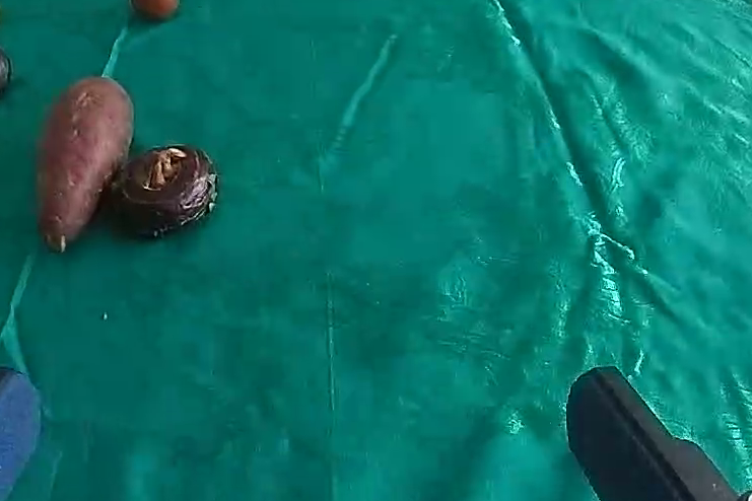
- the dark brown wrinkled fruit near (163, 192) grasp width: 1.7 in
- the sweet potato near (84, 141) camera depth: 9.6 in
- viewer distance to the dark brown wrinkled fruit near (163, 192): 9.4 in
